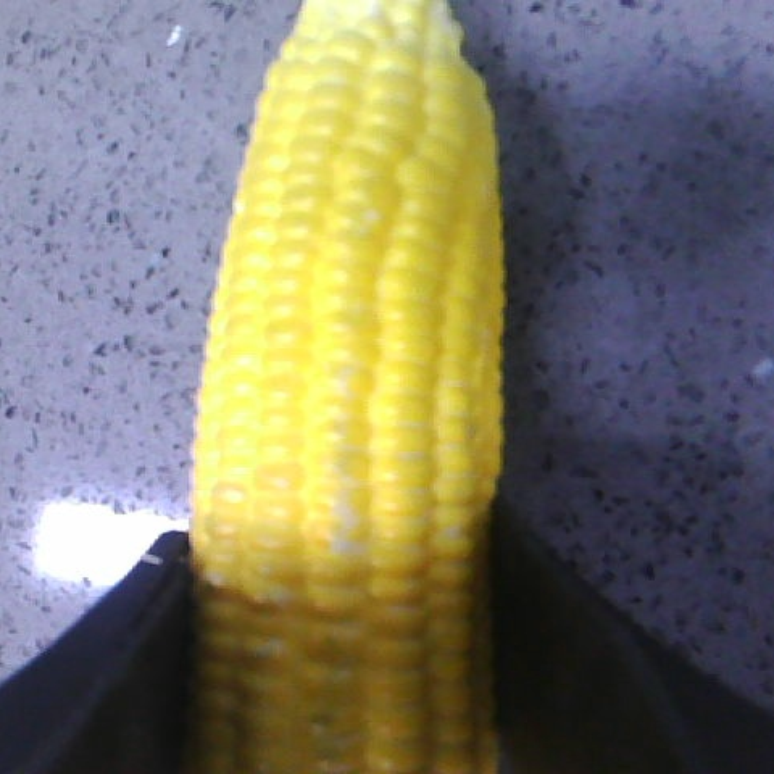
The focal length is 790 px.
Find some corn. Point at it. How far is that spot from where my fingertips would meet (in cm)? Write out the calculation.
Where the fingertips would meet: at (349, 586), depth ≈ 11.7 cm
Corn: at (350, 323), depth ≈ 10.2 cm
Ahead = object depth - fingertip depth = 10.2 - 11.7 = -1.5 cm
Right of the fingertips ≈ 0.0 cm
Down from the fingertips ≈ -3.8 cm
Distance = sqrt(ahead^2 + right^2 + down^2) = sqrt((-1.5)^2 + 0.0^2 + (-3.8)^2) = 4.1 cm
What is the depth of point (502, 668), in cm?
7.6
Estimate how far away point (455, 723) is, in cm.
6.7
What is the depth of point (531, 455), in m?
0.142
